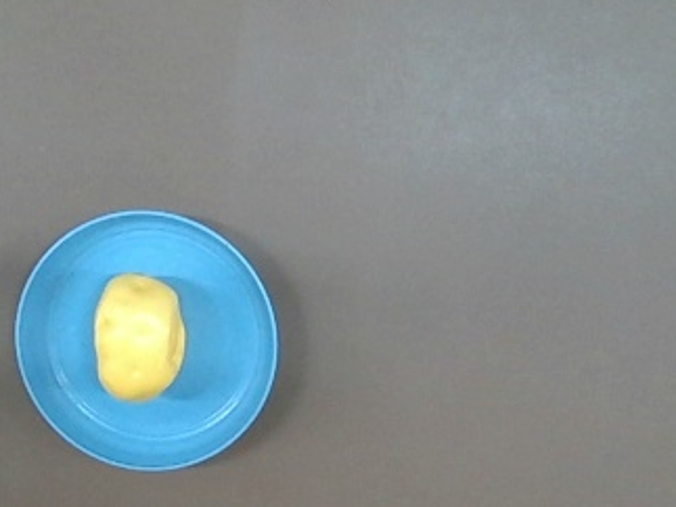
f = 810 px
estimated depth of point (24,388): 24.6 inches
camera-to-point (432,344) distance: 24.2 inches
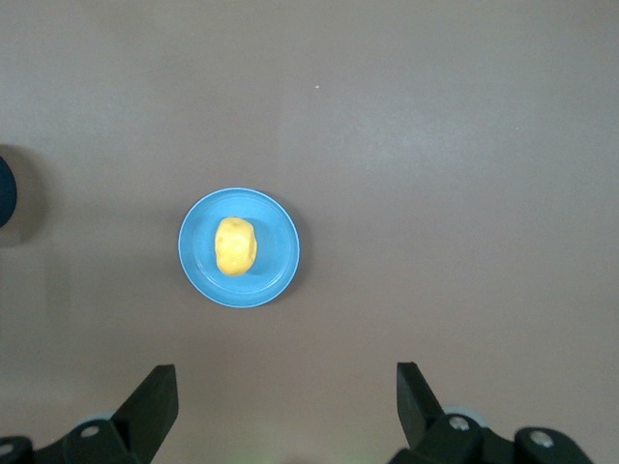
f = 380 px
estimated depth of point (435,153): 22.9 inches
camera-to-point (464,192) distance: 23.2 inches
